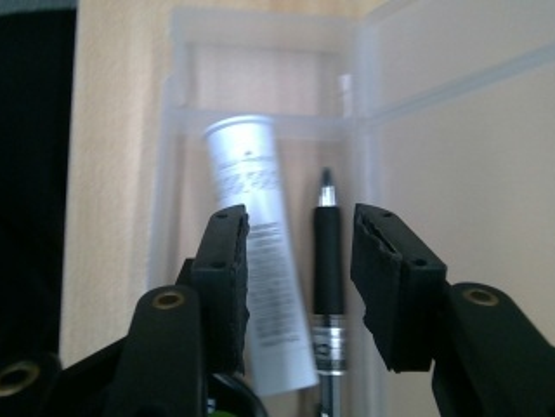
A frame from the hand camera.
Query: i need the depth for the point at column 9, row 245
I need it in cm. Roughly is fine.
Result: ~21 cm
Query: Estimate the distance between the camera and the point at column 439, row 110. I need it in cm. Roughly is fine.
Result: ~16 cm
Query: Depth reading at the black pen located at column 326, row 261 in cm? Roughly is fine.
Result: ~14 cm
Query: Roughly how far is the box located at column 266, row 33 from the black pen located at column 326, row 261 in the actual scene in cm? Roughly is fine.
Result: ~10 cm
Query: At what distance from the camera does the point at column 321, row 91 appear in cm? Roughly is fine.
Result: ~16 cm
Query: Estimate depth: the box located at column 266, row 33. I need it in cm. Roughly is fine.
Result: ~16 cm
